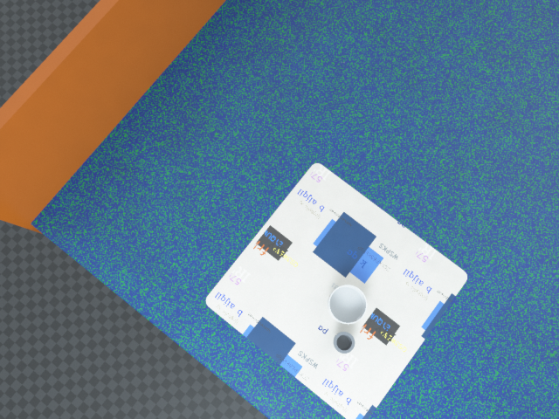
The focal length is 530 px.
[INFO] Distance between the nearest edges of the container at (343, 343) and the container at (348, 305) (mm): 12
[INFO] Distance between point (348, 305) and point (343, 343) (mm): 61
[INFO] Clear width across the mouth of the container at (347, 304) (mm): 59
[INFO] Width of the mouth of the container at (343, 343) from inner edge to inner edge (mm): 24
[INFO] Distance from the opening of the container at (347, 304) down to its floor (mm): 26
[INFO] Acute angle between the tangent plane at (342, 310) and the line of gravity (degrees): 90
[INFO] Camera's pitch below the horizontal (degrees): 79
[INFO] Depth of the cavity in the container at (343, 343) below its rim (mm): 21
